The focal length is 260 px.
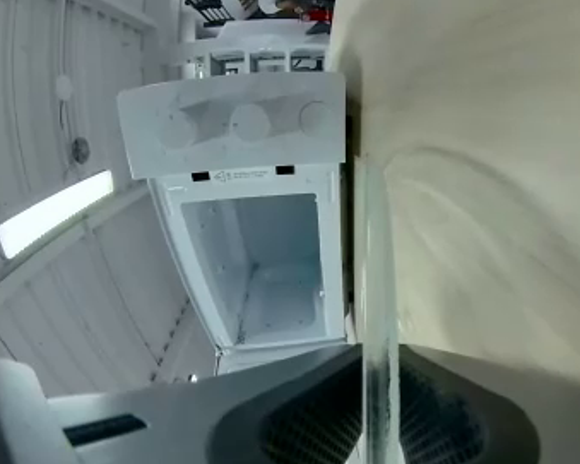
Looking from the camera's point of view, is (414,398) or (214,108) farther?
(214,108)

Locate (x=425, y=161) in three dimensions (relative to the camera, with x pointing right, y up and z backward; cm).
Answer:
(6.6, 3.6, -11.5)

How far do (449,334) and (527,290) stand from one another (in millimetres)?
59

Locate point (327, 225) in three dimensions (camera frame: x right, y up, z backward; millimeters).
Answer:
(48, 9, -340)

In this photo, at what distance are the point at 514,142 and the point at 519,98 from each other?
0.014 m

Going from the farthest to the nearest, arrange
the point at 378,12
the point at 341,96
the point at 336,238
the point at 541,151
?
1. the point at 336,238
2. the point at 341,96
3. the point at 378,12
4. the point at 541,151

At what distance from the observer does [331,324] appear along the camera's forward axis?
17.14 inches

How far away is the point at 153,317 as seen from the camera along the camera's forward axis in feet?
10.401

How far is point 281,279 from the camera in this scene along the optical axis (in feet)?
2.054

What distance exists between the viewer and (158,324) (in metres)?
3.240

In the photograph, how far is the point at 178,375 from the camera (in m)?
3.148

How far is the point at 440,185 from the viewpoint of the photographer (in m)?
0.101

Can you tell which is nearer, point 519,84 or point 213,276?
point 519,84

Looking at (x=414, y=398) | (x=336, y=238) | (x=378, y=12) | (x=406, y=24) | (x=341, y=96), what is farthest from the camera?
(x=336, y=238)

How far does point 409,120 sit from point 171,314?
4.046m

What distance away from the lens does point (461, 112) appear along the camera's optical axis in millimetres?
79

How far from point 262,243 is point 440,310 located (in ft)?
1.805

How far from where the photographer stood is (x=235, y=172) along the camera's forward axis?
0.308 meters

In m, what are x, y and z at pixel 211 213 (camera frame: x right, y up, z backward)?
(-0.128, 0.029, -0.436)

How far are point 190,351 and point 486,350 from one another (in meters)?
4.173

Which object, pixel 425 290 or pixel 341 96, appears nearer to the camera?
pixel 425 290

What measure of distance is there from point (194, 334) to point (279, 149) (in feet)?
13.582

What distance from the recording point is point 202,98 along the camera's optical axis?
23.9cm
